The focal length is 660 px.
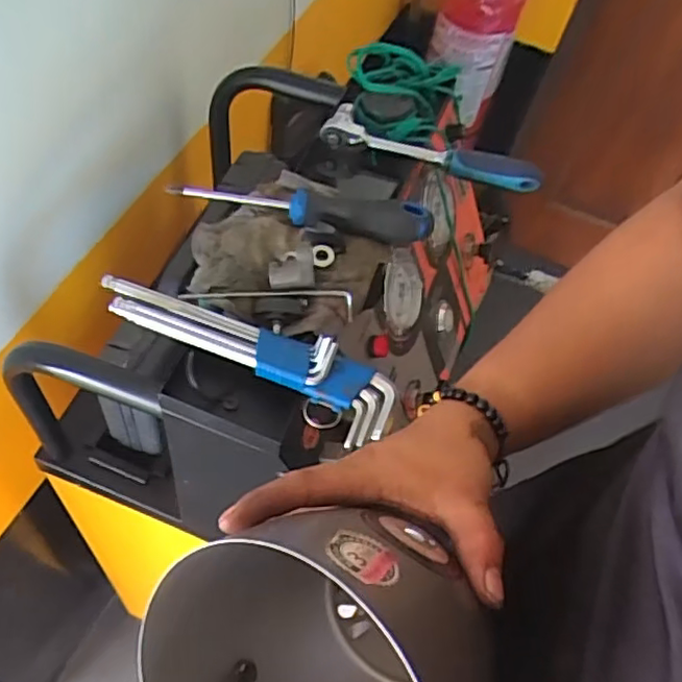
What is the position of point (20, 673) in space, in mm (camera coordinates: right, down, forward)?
(-518, 535, 963)

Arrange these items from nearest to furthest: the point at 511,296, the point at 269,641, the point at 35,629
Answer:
the point at 269,641, the point at 35,629, the point at 511,296

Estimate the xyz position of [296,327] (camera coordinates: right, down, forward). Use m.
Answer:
(-0.033, -0.008, 0.473)

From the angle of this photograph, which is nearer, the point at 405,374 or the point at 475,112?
the point at 405,374

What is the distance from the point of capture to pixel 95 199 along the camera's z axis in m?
0.714

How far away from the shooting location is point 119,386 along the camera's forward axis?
477 mm

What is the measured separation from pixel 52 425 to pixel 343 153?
37.7cm

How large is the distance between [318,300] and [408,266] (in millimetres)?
139

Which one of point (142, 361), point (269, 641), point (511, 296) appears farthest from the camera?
point (511, 296)

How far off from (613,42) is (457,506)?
4.799 feet

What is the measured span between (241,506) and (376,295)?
0.257 m

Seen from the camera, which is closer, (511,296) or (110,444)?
(110,444)

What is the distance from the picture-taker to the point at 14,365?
0.498 meters

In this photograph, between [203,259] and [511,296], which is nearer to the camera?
[203,259]

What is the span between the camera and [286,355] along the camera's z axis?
0.450 m

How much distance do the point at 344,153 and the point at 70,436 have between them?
1.237ft

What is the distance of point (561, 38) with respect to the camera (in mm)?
1489

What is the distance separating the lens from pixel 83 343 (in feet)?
2.204

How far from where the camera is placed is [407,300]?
2.034 feet

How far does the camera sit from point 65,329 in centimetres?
65.3

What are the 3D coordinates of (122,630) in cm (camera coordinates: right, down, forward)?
(-41.5, 55.0, 116.4)

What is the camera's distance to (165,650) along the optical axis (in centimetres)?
34.2

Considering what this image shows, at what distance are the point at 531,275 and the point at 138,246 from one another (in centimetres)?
129.3
